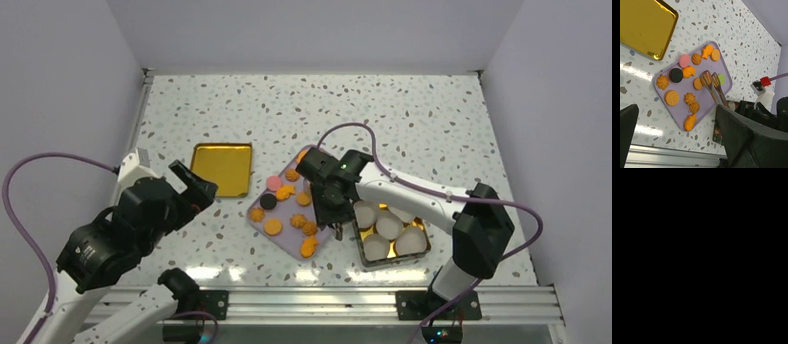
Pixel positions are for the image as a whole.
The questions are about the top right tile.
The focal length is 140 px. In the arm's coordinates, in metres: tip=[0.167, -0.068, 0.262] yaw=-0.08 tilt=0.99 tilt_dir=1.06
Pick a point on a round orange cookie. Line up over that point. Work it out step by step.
Round orange cookie: at (698, 83)
Spot straight below the gripper: (629, 95)
Offset right in the image ≈ 0.228 m
Offset up in the image ≈ 0.036 m
Image right, in the arm's axes = (cos(yaw), sin(yaw)) = (cos(-0.08), sin(-0.08)) = (0.997, -0.080)
Image up, in the arm's axes = (-sin(yaw), cos(yaw)) = (0.080, 0.997)
Move = offset right × image right + offset up × image up = 0.228 × (0.997, -0.080) + 0.036 × (0.080, 0.997) = (0.230, 0.018) m
Goal = tip + move = (0.167, -0.068) + (0.230, 0.018) = (0.397, -0.050) m
Length of the move = √(0.230² + 0.018²) = 0.231 m
Lined up already (within 0.02 m)? 0.231 ≥ 0.02, so no
